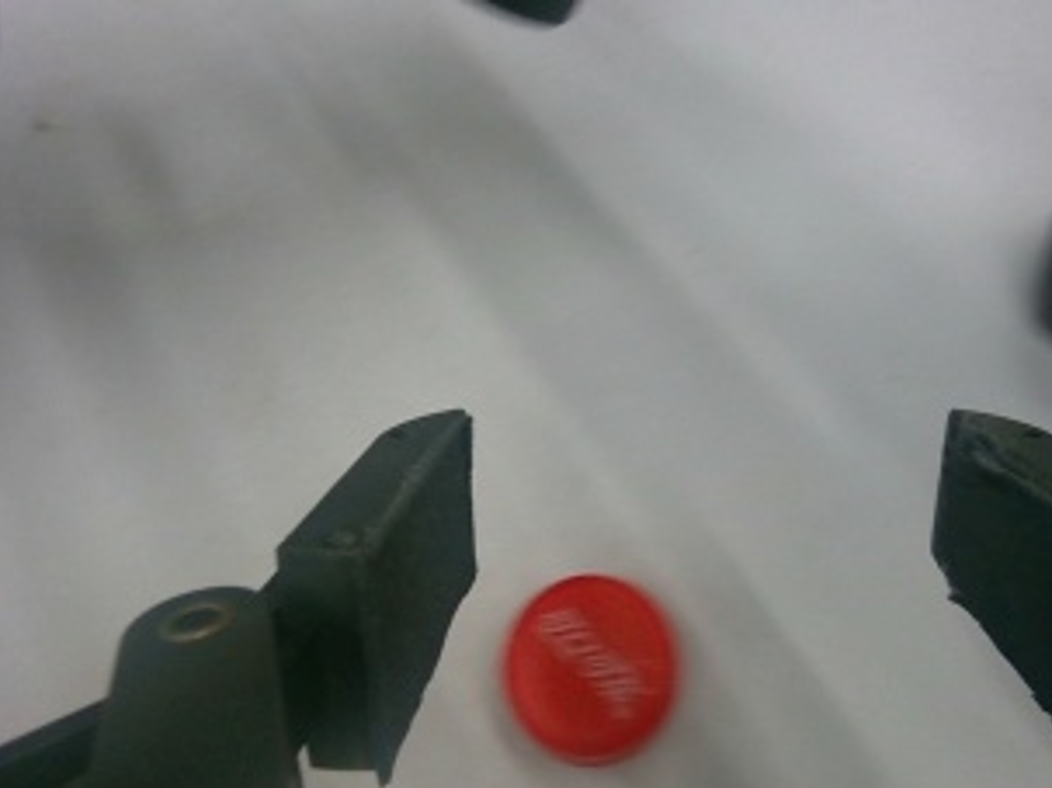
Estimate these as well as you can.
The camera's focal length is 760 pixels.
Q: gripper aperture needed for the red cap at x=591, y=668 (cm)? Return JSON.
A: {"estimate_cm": 2.8}
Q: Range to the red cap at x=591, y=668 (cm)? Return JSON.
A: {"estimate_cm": 12.5}
